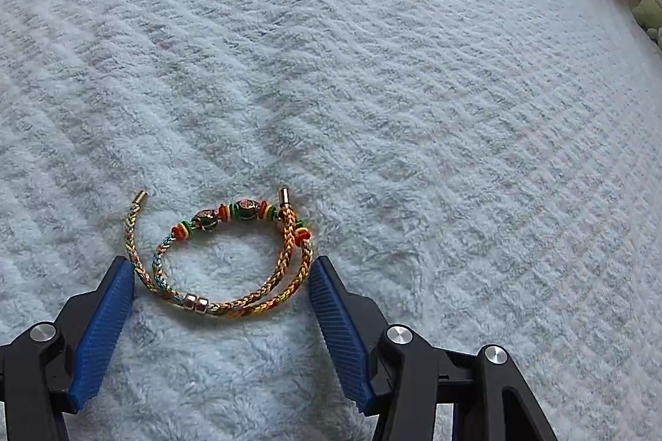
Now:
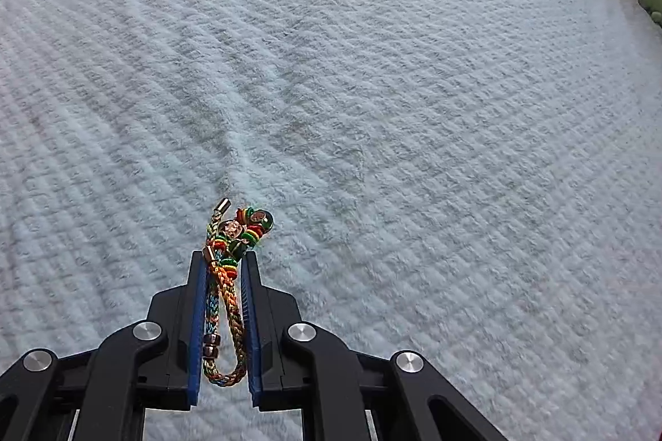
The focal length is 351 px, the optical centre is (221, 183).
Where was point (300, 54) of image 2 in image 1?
[289, 63]
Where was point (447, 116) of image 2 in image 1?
[523, 171]
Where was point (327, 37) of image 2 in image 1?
[333, 37]
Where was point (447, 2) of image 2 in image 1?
[478, 4]
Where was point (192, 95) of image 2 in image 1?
[96, 135]
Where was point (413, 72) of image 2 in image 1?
[465, 98]
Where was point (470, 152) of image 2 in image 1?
[556, 228]
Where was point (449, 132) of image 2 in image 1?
[529, 198]
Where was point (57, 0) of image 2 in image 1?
out of view
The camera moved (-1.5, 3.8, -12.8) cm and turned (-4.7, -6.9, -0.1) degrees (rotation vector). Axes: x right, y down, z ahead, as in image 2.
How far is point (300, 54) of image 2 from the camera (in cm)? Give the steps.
Match in image 1: (289, 63)
Lens distortion: too large to triangulate
Depth by eye ≈ 28.6 cm
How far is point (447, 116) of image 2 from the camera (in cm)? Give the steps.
Match in image 1: (523, 171)
Lens distortion: too large to triangulate
Depth by eye ≈ 23.6 cm
